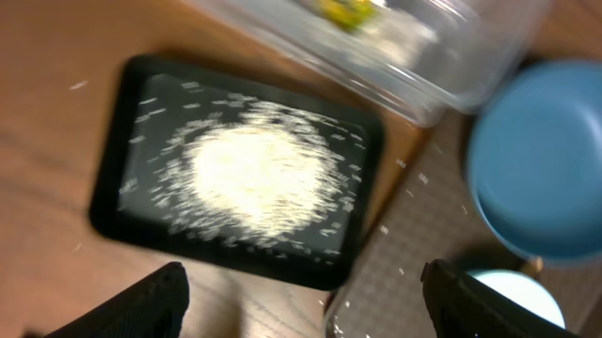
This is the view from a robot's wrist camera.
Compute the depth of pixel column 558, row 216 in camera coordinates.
Approx. 344 mm
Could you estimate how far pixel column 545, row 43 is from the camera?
Approx. 345 mm
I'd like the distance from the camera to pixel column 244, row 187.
Approx. 339 mm
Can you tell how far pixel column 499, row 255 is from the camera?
Approx. 355 mm
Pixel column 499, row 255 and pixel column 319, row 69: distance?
Approx. 301 mm
